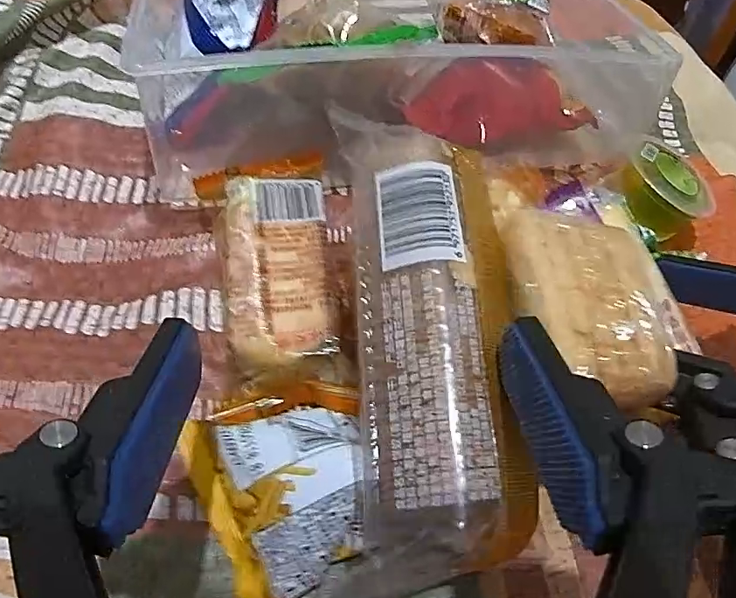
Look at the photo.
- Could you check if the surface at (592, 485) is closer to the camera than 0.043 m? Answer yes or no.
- No
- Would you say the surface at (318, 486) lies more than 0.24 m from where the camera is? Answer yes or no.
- No
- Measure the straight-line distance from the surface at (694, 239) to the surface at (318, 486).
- Approx. 0.236 m
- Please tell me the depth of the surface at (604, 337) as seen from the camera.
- Approx. 0.119 m
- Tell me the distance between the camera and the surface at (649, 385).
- Approx. 0.117 m
